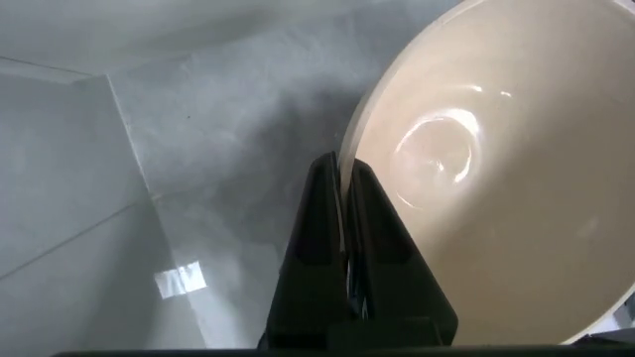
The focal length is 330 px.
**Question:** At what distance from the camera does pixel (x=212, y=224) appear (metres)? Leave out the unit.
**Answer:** 0.634

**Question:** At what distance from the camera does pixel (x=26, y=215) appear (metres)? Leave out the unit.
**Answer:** 0.355

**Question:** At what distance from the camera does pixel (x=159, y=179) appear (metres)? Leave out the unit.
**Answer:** 0.597

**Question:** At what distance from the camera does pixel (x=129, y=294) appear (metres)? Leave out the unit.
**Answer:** 0.499

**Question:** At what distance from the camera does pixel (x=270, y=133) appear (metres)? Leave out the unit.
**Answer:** 0.600

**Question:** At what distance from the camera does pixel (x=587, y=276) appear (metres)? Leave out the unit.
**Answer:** 0.168

